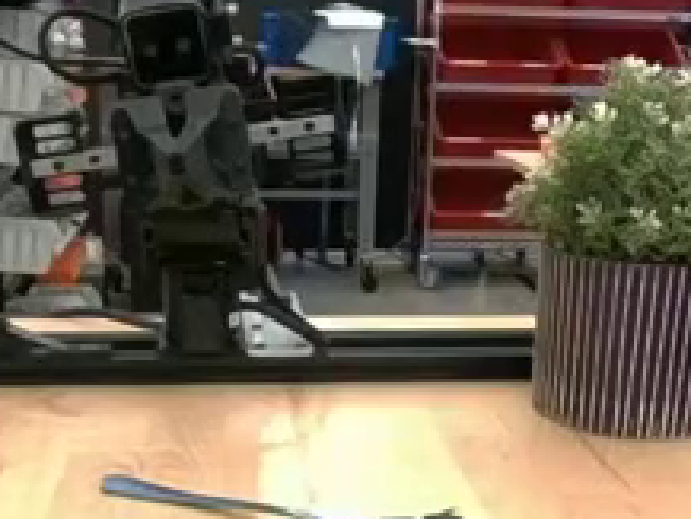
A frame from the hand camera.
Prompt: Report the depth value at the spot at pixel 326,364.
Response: 0.730 meters.

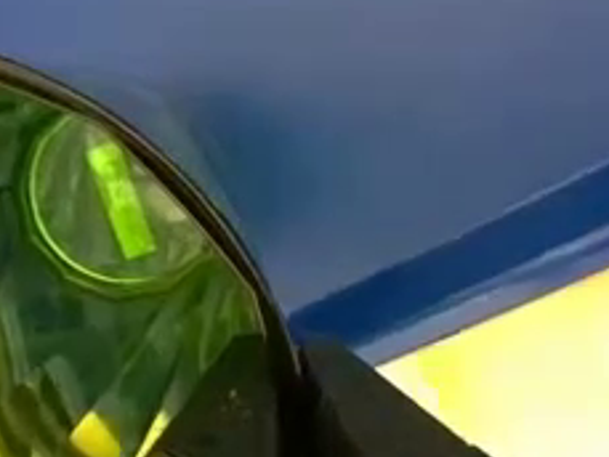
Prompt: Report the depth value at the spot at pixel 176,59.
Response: 0.263 meters.

